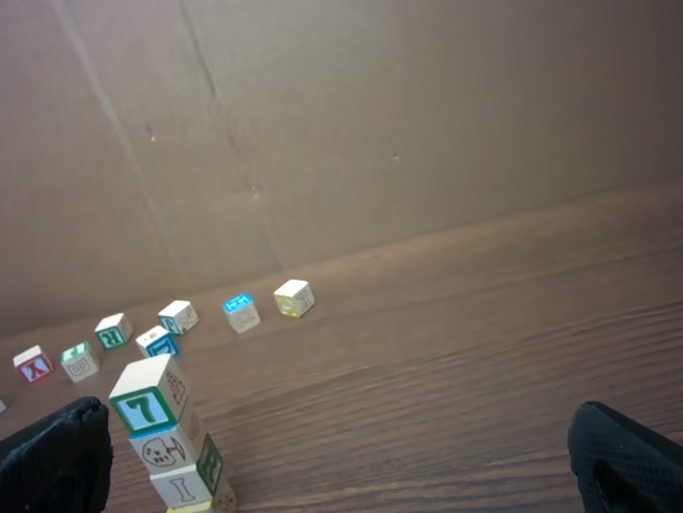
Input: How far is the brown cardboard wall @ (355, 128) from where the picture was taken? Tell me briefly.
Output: 581 mm or so.
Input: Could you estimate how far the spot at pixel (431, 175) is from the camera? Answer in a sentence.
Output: Its depth is about 600 mm.
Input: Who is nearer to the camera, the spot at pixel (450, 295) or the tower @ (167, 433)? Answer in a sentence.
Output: The tower @ (167, 433) is nearer.
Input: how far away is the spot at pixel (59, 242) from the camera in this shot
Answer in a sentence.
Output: It's 675 mm away.
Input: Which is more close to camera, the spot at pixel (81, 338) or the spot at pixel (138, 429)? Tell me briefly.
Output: Should be the spot at pixel (138, 429).
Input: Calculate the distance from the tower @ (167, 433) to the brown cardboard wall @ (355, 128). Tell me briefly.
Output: Looks like 425 mm.
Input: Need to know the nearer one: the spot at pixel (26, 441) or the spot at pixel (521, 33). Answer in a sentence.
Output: The spot at pixel (26, 441) is closer.
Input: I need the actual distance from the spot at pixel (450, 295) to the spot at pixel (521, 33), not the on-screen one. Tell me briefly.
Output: Somewhere around 315 mm.
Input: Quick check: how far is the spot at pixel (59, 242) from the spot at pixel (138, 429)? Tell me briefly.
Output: About 515 mm, straight-line.
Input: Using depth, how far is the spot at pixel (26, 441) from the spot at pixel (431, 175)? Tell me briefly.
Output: roughly 569 mm
